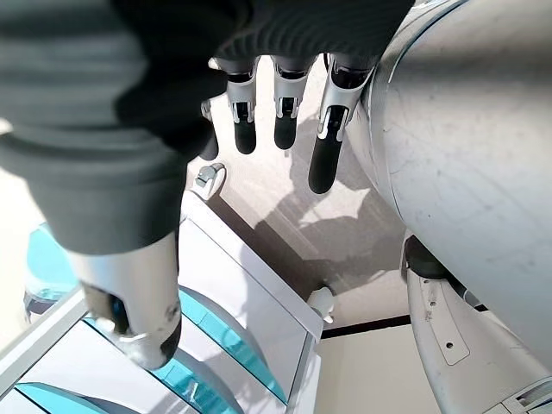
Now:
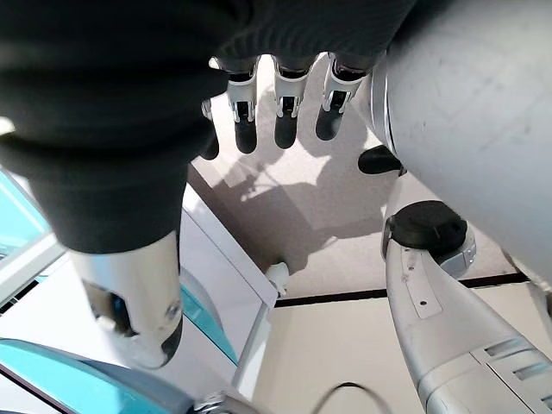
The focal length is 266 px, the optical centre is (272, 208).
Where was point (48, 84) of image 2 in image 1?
on the gripper
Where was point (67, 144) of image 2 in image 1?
on the gripper
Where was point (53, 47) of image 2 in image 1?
on the gripper
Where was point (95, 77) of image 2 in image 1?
on the gripper
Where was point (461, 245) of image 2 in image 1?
hidden
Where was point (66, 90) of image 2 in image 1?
on the gripper
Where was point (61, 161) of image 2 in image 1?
on the gripper
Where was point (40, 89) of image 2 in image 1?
on the gripper
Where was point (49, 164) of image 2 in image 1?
on the gripper
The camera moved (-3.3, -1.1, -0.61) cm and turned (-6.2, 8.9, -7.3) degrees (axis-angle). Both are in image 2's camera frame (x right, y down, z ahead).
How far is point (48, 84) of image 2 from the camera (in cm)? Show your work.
In image 1: it moves with the camera, so can't triangulate
Depth by eye ≈ 3.7 cm
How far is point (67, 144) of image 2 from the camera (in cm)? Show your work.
In image 1: it moves with the camera, so can't triangulate
Depth by eye ≈ 4.2 cm
